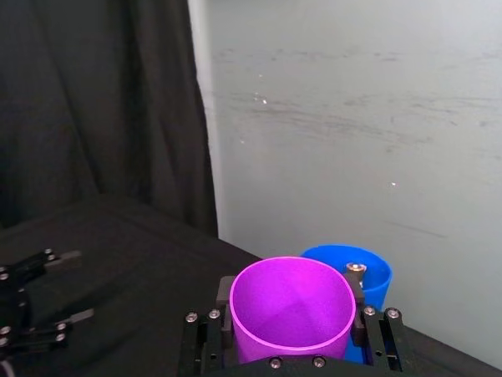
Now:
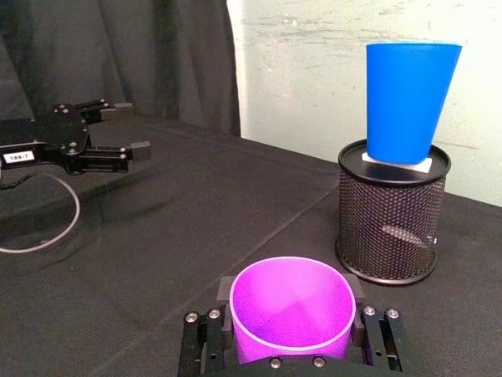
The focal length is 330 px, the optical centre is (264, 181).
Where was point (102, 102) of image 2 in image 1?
[47, 253]
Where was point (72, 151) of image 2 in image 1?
[3, 340]
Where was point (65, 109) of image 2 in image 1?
[4, 274]
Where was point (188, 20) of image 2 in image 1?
[158, 97]
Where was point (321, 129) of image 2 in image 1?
[294, 203]
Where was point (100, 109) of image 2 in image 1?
[44, 264]
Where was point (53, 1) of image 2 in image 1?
[16, 96]
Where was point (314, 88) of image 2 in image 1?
[286, 164]
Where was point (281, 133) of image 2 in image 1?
[256, 202]
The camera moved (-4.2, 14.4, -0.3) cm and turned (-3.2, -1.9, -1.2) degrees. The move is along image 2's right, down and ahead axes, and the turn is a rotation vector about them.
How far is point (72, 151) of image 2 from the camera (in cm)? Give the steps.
In image 1: (3, 340)
Lens distortion: small
Corrected for the turn = (3, 340) rotated by (3.2, 1.9, 1.2) degrees = (23, 309)
Disparity in y = 309 - 151 = 158 px
Pixels from centre = 309 - 181 = 128 px
Depth = (focal length × move down - pixels from centre × move ahead) / disparity = (330 × 14.4 - 128 × (-0.3)) / 158 = (4752 - (-38.4)) / 158 = 4790.4 / 158 = 30.3 cm
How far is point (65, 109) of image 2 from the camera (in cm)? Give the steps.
In image 1: (4, 274)
Lens distortion: small
Corrected for the turn = (4, 274) rotated by (3.2, 1.9, 1.2) degrees = (23, 247)
Disparity in y = 247 - 109 = 138 px
Pixels from centre = 247 - 181 = 66 px
Depth = (focal length × move down - pixels from centre × move ahead) / disparity = (330 × 14.4 - 66 × (-0.3)) / 138 = (4752 - (-19.8)) / 138 = 4771.8 / 138 = 34.6 cm
